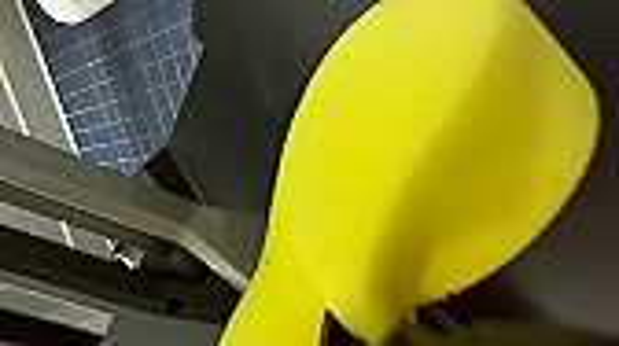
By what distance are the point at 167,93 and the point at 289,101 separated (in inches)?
22.64

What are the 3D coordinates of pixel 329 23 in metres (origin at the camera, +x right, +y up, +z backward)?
(0.021, 0.110, -0.231)

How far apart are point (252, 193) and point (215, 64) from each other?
15.5cm

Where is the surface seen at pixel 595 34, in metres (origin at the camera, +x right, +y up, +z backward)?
(0.137, 0.066, -0.148)

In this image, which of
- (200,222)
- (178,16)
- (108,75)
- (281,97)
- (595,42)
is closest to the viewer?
(595,42)

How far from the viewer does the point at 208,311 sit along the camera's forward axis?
18.2 cm

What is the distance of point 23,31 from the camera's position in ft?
2.998

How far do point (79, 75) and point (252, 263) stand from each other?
963mm

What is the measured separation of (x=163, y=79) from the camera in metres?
0.737

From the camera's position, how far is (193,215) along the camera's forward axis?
20.3 centimetres

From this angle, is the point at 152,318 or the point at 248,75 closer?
the point at 152,318

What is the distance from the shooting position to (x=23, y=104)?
3.002 ft

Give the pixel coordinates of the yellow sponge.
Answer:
(432, 167)

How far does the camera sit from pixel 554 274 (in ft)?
0.590

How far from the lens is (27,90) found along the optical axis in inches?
36.26

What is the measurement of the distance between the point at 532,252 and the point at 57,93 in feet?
3.938

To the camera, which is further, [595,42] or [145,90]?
[145,90]

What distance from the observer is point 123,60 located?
0.783 m
